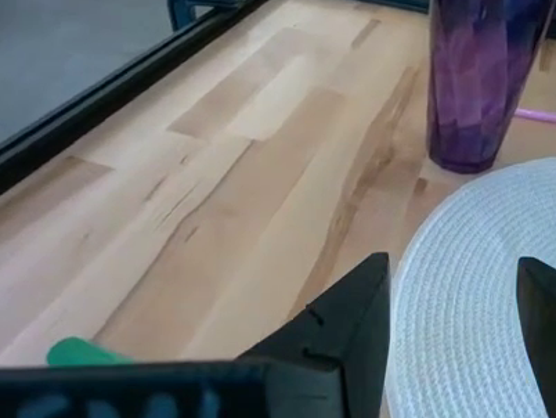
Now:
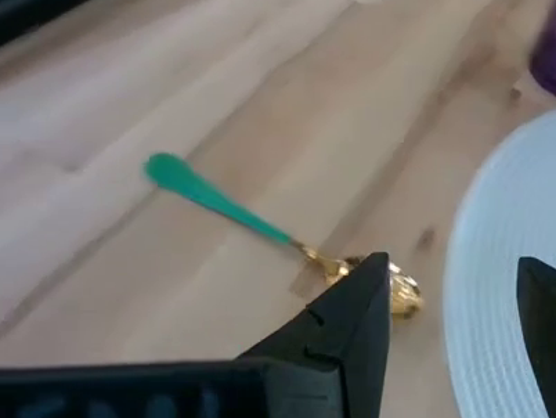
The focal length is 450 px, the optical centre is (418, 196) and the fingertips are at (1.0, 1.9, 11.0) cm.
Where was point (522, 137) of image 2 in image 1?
[436, 219]
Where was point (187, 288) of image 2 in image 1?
out of view
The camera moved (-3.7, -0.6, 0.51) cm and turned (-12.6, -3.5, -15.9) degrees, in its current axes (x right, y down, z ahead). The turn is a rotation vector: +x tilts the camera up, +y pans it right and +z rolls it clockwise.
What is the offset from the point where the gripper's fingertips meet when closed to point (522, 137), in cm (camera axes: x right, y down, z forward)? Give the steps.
Same point in image 1: (436, 219)
Lens distortion: small
Without the rotation = (436, 219) rotated by (12.6, 3.5, 15.9) degrees = (470, 128)
Parallax in x = 470 - 522 = -52 px
Pixels from centre = 470 - 418 = 52 px
Depth = (focal length * move right - pixels from centre * move ahead) / parallax = (450 * (-3.7) - 52 * 0.51) / (-52) = (-1665 - 26.52) / (-52) = -1691.52 / (-52) = 32.5 cm
Right of the camera = (x - centre x) * depth / focal length = (522 - 418) * 32.5 / 450 = 7.5 cm
Down from the camera = (y - centre y) * depth / focal length = (137 - 196) * 32.5 / 450 = -4.3 cm
Offset = (right, down, depth) - fingertips = (7.5, -4.3, 32.5) - (1.0, 1.9, 11.0) = (6.5, -6.2, 21.5) cm
Between the fingers? no
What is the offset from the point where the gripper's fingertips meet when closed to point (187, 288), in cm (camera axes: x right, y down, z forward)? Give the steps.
Same point in image 1: out of view, so can't triangulate
Depth by eye: about 22.3 cm
Right of the camera: about -11.6 cm
Down from the camera: about 4.6 cm
Offset = (right, down, depth) - fingertips = (-11.6, 4.6, 22.3) - (1.0, 1.9, 11.0) = (-12.6, 2.7, 11.3) cm
Between the fingers? no
